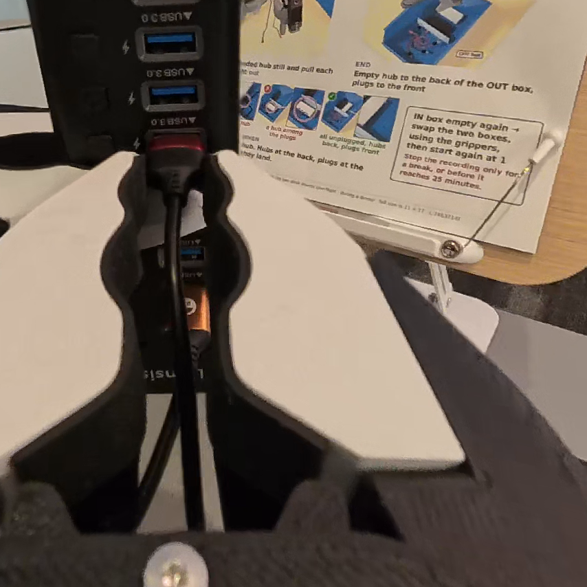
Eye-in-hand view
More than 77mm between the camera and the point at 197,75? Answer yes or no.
Yes
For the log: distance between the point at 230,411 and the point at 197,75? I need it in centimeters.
~8.9cm
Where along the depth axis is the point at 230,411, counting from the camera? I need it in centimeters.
~7.5cm
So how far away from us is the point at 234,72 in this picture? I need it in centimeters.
~13.1cm
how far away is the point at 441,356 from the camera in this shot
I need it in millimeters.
~85mm
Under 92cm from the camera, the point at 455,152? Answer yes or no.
Yes
